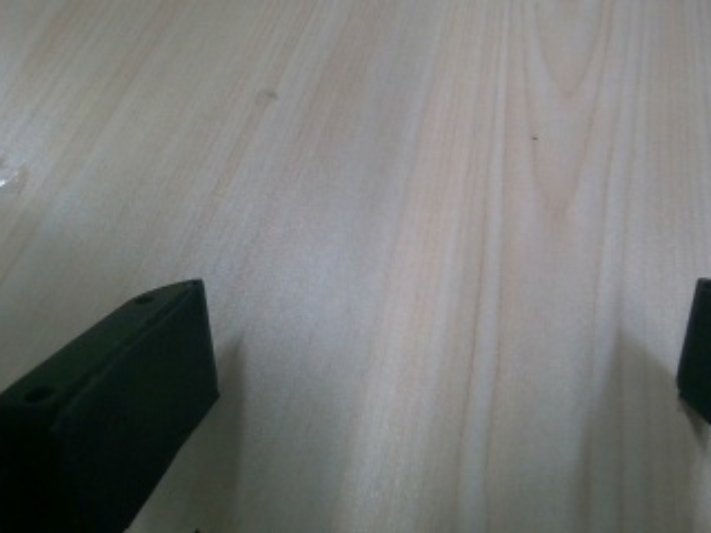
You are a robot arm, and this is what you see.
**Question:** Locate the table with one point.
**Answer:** (x=461, y=167)

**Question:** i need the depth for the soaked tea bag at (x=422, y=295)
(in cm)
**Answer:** Soaked tea bag not found.

